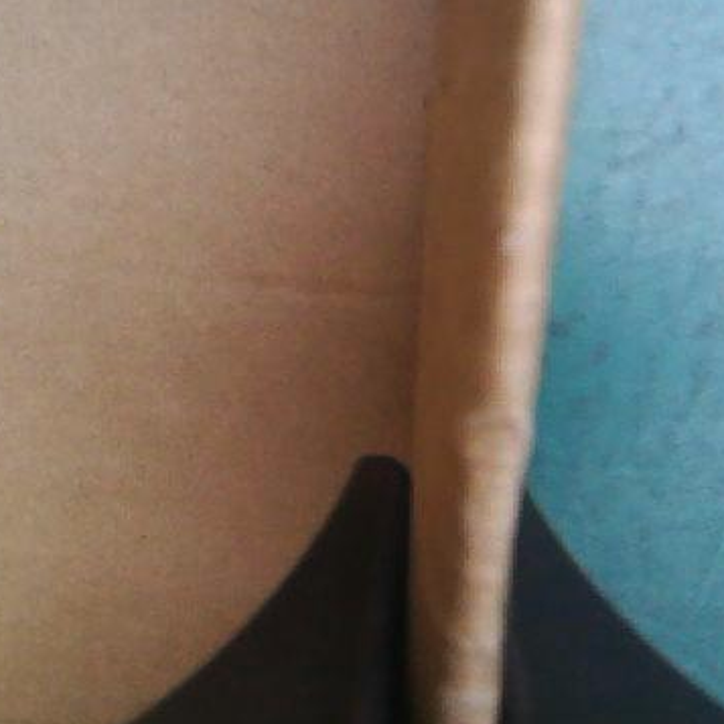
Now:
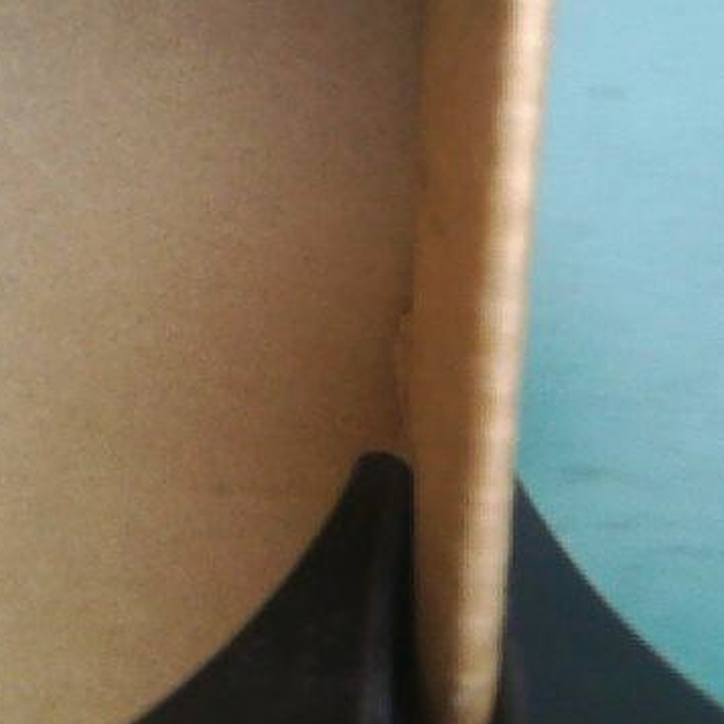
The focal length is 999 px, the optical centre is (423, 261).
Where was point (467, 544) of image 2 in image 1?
moved
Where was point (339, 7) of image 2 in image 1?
out of view
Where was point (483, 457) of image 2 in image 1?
moved
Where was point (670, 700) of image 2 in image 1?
on the gripper
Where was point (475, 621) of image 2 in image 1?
moved
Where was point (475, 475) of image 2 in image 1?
moved
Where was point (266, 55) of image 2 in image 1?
out of view
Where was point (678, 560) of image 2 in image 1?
out of view
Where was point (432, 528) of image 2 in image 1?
on the gripper
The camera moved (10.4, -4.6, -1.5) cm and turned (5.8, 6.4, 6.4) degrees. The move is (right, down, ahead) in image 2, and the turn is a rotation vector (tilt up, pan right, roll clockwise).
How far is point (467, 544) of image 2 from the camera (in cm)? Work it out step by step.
In image 1: it moved, so can't triangulate
Depth by eye ≈ 7.9 cm
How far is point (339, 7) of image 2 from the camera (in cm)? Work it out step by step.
In image 1: out of view, so can't triangulate
Depth by eye ≈ 15.9 cm
